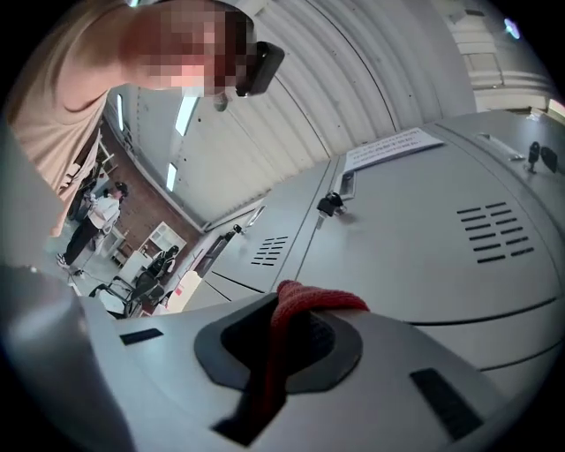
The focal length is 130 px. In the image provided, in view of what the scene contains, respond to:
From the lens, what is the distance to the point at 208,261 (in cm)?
306.9

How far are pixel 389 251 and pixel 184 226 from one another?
4.990m

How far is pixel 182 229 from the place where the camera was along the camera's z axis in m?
3.732

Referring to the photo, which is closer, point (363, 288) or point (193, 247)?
point (363, 288)

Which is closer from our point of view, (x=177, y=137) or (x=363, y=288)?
(x=363, y=288)

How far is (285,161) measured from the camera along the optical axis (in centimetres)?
168.0

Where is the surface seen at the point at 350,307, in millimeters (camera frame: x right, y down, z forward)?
(46, 56, 78)

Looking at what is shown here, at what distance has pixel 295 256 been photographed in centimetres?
18.6

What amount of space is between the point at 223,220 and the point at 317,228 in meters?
3.475

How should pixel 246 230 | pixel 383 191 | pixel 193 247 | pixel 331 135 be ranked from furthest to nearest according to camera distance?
pixel 193 247
pixel 331 135
pixel 246 230
pixel 383 191

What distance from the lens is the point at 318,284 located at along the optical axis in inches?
5.18

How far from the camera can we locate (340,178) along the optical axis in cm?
26.4

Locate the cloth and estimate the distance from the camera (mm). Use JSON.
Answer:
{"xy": [305, 301], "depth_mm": 79}

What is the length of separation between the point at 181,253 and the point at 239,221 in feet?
8.526

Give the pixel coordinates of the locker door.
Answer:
(423, 257)

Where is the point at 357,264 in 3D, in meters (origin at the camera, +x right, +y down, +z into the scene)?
(0.073, 0.038, 0.120)

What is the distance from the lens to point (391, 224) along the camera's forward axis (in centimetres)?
12.2

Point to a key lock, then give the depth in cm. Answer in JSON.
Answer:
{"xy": [332, 202], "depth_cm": 17.1}

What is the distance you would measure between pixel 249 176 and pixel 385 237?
2280 millimetres

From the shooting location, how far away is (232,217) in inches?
115.44
